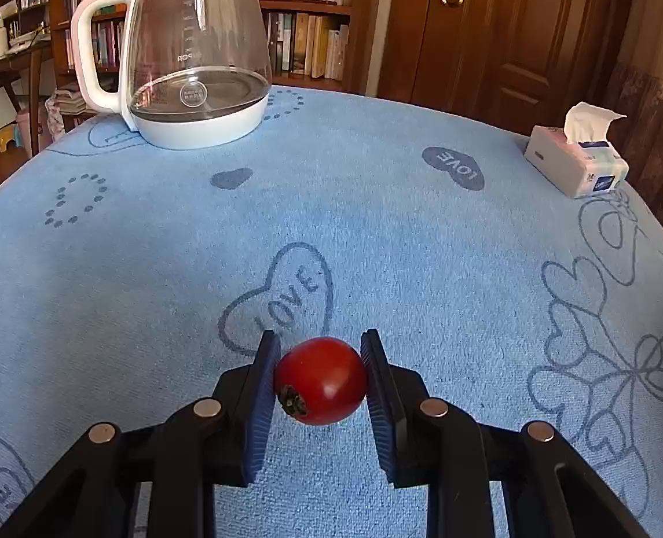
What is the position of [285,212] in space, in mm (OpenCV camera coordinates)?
(-32, -40, 249)

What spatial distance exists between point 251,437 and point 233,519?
0.08 meters

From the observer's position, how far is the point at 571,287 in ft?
0.76

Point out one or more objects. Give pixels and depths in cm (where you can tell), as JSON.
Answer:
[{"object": "tissue pack", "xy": [579, 159], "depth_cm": 30.8}, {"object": "glass kettle", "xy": [194, 52]}, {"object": "red tomato", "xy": [322, 380], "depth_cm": 10.9}]

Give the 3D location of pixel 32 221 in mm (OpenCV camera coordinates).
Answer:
(-230, -33, 201)

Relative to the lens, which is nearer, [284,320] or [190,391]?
[190,391]

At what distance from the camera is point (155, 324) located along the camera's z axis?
175 millimetres

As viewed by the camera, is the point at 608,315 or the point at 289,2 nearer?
the point at 608,315

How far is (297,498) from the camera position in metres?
0.13

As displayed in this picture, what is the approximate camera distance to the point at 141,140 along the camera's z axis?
0.993ft

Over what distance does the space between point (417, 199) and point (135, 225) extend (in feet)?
0.71

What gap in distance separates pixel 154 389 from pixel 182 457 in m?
0.10

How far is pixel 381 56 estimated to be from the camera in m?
1.11

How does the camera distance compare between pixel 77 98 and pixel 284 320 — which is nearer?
pixel 284 320

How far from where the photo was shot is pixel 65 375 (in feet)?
0.47

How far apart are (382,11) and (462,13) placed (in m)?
0.28

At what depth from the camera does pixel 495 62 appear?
3.235 feet

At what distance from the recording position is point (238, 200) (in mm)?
251
